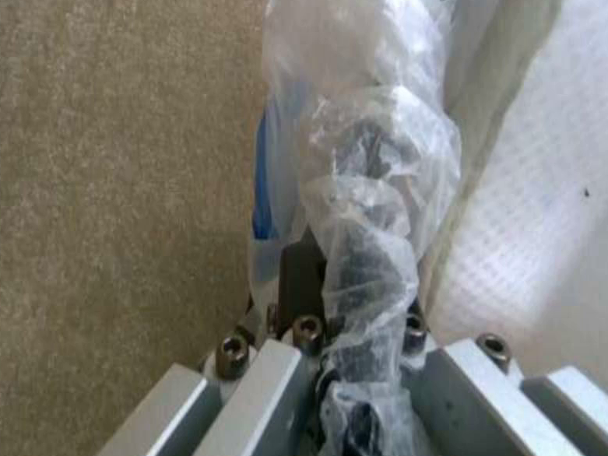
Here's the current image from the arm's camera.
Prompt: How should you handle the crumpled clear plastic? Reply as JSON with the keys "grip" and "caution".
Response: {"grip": "pinch a gathered fold gently but firmly", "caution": "move slowly so the thin film doesn't tear or snag on your gripper"}

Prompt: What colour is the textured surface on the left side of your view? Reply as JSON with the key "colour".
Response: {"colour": "brown"}

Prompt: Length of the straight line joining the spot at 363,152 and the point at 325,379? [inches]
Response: Around 1.9 inches, point to point.

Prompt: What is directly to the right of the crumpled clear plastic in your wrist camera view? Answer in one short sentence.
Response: A whitish surface with a dotted texture is to the right of the plastic.

